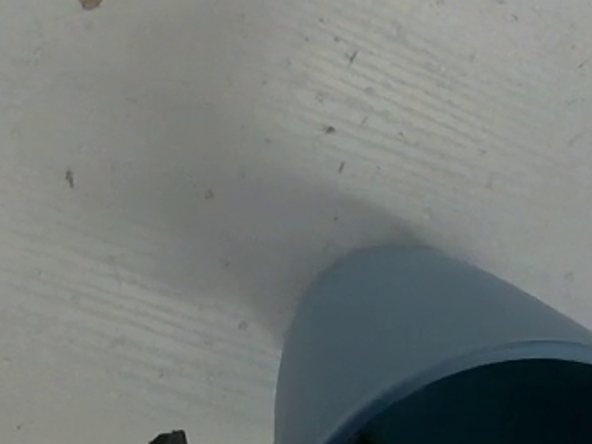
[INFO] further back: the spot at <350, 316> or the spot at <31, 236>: spot at <31, 236>
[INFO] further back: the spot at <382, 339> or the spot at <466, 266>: spot at <466, 266>
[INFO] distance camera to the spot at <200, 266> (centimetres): 20.6
